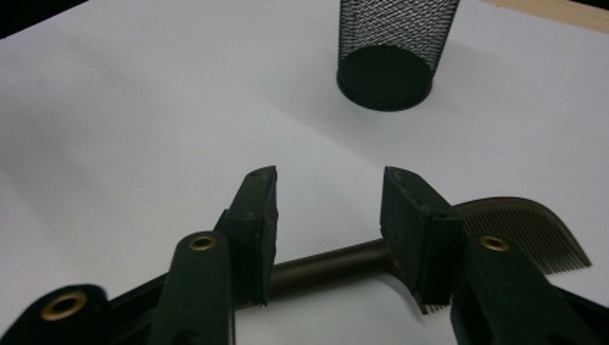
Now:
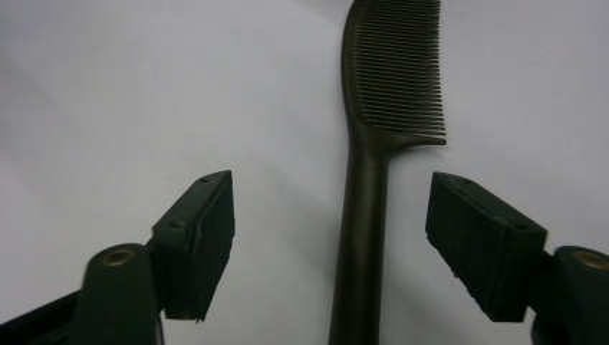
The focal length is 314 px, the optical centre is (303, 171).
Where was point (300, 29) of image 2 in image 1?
[312, 147]
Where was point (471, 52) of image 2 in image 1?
[442, 169]
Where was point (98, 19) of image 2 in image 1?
[151, 132]
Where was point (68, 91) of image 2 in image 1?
[120, 188]
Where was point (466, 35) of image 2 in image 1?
[437, 156]
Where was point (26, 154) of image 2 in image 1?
[78, 240]
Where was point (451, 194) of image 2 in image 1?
on the gripper
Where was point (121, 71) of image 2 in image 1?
[166, 173]
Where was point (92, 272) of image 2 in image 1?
on the gripper
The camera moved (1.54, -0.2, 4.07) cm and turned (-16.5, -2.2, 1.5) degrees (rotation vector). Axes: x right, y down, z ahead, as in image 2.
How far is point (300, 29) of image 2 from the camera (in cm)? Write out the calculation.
In image 1: (312, 147)
Lens distortion: small
Corrected for the turn = (312, 147) rotated by (16.5, 2.2, -1.5) degrees = (323, 51)
Shift in x = 323 - 300 = 23 px
Pixels from centre = 323 - 303 = 20 px
Depth = (focal length · move right - pixels from centre · move ahead) / shift = (314 · 1.54 - 20 · 4.07) / 23 = (483.56 - 81.4) / 23 = 402.16 / 23 = 17.5 cm
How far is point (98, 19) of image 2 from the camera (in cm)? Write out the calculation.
In image 1: (151, 132)
Lens distortion: small
Corrected for the turn = (151, 132) rotated by (16.5, 2.2, -1.5) degrees = (152, 40)
Shift in x = 152 - 98 = 54 px
Pixels from centre = 152 - 303 = -151 px
Depth = (focal length · move right - pixels from centre · move ahead) / shift = (314 · 1.54 - (-151) · 4.07) / 54 = (483.56 - (-614.57)) / 54 = 1098.13 / 54 = 20.3 cm
